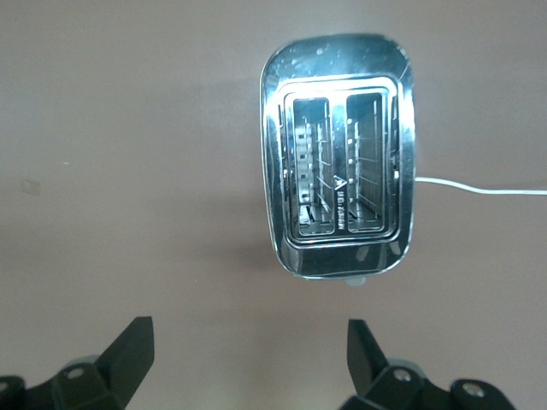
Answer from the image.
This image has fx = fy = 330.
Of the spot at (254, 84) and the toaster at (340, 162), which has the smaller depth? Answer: The toaster at (340, 162) is closest.
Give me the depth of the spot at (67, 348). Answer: Roughly 23.0 inches from the viewpoint.
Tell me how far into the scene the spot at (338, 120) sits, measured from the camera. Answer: Looks like 12.9 inches.
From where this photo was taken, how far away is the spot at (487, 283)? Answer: Estimated at 21.9 inches.
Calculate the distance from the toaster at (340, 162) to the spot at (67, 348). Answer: Roughly 23.0 inches in a straight line.
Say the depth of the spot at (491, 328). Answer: Its depth is about 22.6 inches.
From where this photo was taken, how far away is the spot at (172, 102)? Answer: Close to 19.8 inches.
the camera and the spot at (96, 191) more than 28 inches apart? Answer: no
